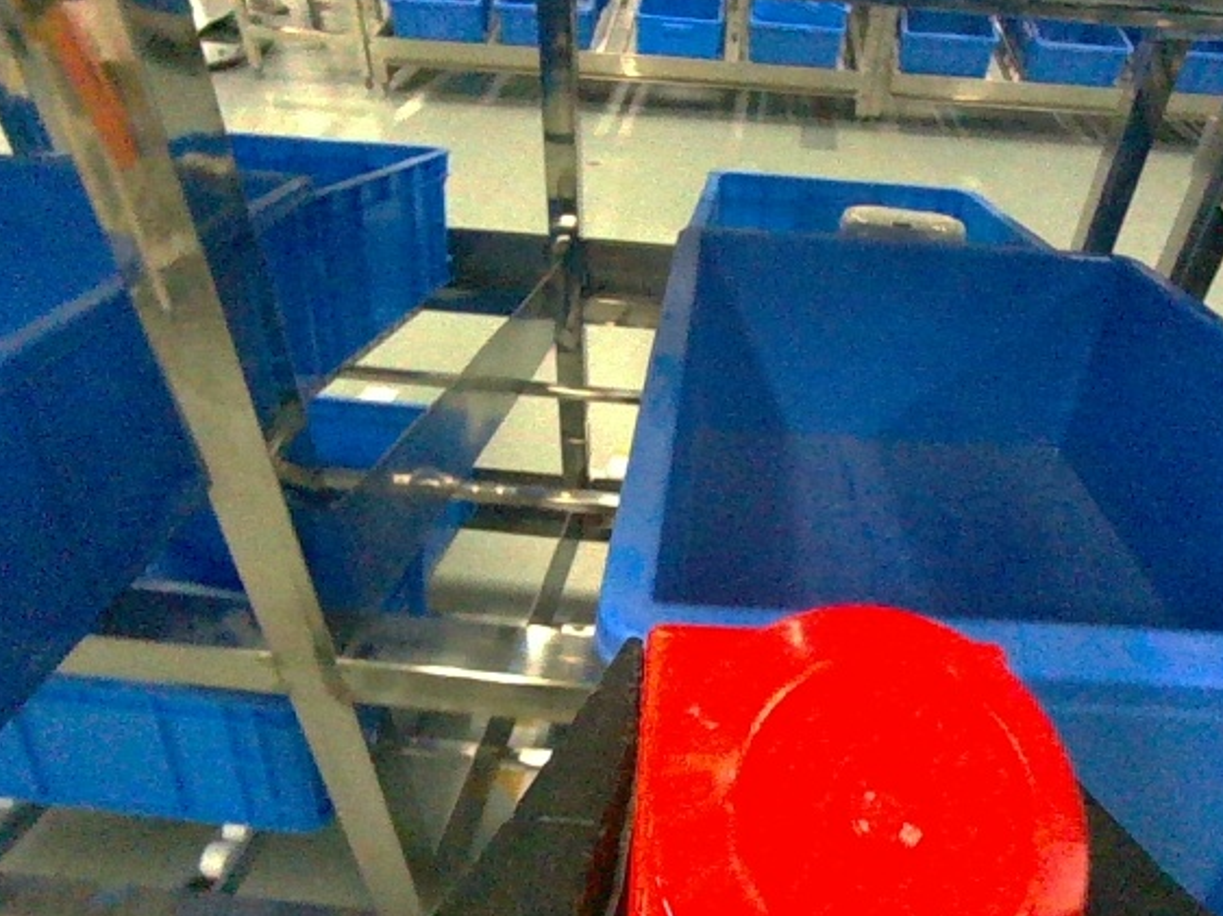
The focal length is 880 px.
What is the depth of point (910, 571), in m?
0.59
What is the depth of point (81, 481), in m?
0.46
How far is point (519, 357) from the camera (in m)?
0.91
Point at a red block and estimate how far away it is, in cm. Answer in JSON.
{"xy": [854, 797], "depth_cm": 6.3}
